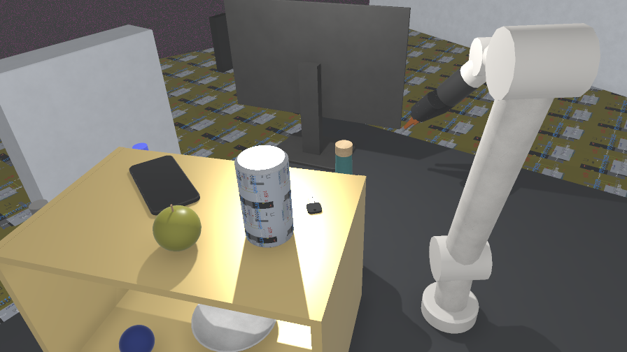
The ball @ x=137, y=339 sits seven hundred twenty-six millimetres from the camera.
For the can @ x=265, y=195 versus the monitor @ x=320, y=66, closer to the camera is the can.
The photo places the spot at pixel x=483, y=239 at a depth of six hundred sixty-four millimetres.
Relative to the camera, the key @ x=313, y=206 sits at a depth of six hundred forty-nine millimetres.
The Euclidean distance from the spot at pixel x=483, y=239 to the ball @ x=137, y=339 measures five hundred seventy-three millimetres.
